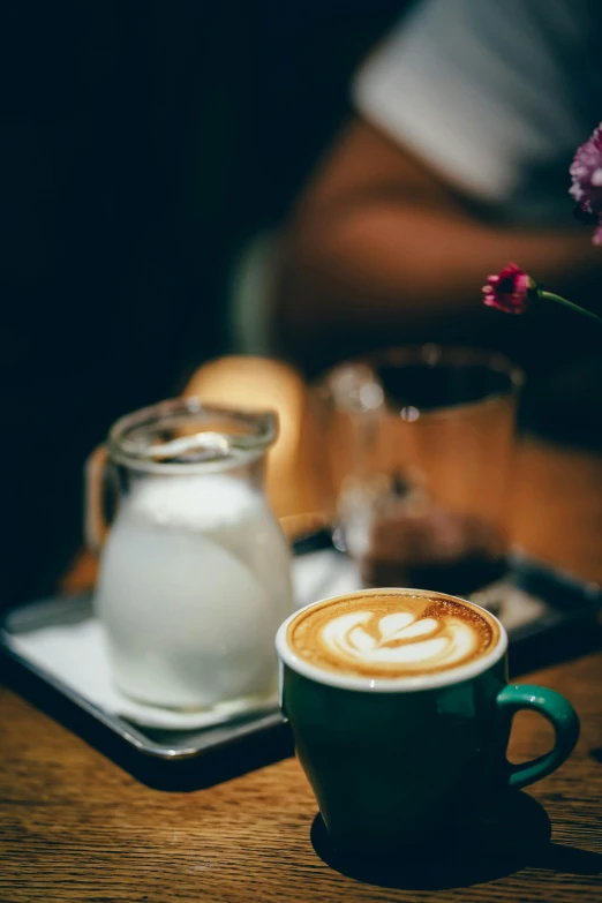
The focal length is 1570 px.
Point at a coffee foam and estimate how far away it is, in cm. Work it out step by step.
Location: (392, 636)
Opposite edges: (286, 638), (498, 633)
Apparent size = sqrt((498 - 286)^2 + (638 - 633)^2) = 212 px
True size: about 7.9 cm
Depth = focal length * true size / apparent size = 1570 * 7.9 / 212 = 58.5 cm
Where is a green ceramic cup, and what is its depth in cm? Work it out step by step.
Location: (412, 744)
Opposite edges: (296, 749), (578, 735)
Apparent size = sqrt((578 - 296)^2 + (749 - 735)^2) = 282 px
True size: about 10.2 cm
Depth = focal length * true size / apparent size = 1570 * 10.2 / 282 = 56.8 cm
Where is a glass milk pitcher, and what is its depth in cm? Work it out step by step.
Location: (190, 555)
Opposite edges: (179, 400), (200, 707)
Apparent size = sqrt((200 - 179)^2 + (707 - 400)^2) = 308 px
True size: about 13.4 cm
Depth = focal length * true size / apparent size = 1570 * 13.4 / 308 = 68.3 cm
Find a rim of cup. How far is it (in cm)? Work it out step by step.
Location: (391, 682)
Opposite edges: (278, 654), (504, 652)
Apparent size = sqrt((504 - 278)^2 + (654 - 652)^2) = 226 px
True size: about 8.0 cm
Depth = focal length * true size / apparent size = 1570 * 8.0 / 226 = 55.6 cm
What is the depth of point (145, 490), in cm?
69.1
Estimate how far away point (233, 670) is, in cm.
67.7
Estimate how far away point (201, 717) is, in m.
0.68
